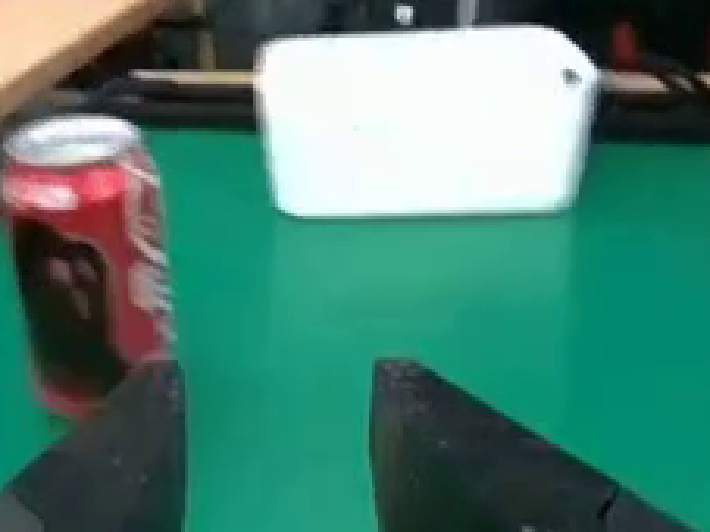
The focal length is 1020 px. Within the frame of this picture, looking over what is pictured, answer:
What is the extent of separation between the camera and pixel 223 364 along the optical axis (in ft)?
1.576

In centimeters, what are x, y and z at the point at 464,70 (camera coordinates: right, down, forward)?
(7.1, -13.4, 71.6)

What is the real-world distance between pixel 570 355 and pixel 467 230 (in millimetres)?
144

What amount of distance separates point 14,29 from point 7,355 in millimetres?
715

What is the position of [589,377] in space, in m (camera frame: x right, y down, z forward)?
(0.099, 0.048, 0.472)

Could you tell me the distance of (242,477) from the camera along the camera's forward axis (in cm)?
40.4

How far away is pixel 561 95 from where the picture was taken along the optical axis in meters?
0.609

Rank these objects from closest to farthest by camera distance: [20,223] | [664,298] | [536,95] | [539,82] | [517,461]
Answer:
[517,461] → [20,223] → [664,298] → [536,95] → [539,82]

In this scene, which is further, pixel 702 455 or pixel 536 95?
pixel 536 95

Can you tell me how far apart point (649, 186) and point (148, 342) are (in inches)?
14.61

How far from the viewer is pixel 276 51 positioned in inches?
28.20

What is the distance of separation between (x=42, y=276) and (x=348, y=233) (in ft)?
0.807

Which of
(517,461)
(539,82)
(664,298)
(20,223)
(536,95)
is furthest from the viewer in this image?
(539,82)

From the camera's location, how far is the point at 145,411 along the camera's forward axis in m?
0.090

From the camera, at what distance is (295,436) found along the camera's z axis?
429mm

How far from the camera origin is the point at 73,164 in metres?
0.385

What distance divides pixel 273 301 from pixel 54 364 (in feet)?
0.477

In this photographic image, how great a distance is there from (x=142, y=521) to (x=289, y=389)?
0.393 meters

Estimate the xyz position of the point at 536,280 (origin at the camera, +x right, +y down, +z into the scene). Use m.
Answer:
(0.091, 0.007, 0.557)

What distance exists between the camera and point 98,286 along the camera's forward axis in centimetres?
40.1

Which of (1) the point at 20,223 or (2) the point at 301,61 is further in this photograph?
(2) the point at 301,61

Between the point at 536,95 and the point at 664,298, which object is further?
the point at 536,95

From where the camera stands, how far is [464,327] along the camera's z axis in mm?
512
